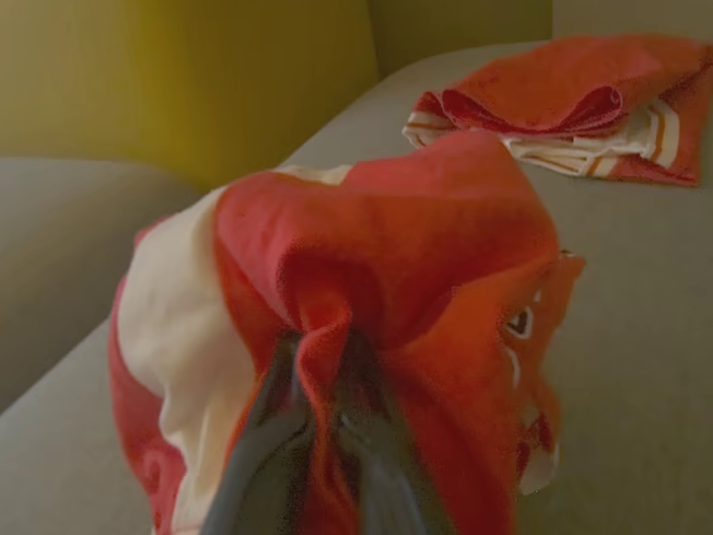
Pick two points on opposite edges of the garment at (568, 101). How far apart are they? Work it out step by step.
True size ≈ 17.8 cm
Opposite edges: (440, 91), (708, 113)
Apparent size = sqrt((708 - 440)^2 + (113 - 91)^2) = 269 px
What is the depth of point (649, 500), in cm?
18.1
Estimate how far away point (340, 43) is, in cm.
70.2
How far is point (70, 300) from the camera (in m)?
0.520
